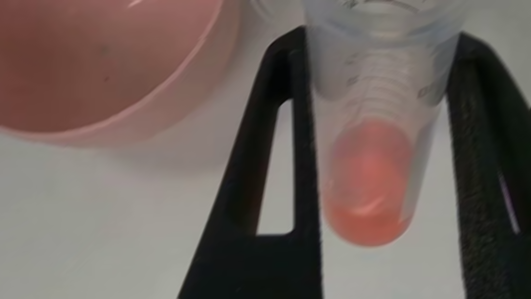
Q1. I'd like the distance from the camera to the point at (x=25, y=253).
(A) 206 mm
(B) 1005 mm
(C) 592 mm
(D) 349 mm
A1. D

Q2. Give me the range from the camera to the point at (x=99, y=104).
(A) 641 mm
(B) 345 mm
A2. B

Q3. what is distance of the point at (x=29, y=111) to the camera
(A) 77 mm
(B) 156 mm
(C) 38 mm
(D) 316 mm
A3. D

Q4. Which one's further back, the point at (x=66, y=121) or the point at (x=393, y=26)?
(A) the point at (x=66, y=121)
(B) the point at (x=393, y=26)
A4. A

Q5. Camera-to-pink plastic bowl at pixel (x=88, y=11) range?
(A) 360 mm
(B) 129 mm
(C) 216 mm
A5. A

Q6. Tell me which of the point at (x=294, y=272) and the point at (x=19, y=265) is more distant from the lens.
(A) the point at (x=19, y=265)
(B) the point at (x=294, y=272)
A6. A

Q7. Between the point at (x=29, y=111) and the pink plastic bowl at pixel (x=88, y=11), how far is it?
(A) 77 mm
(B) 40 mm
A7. A

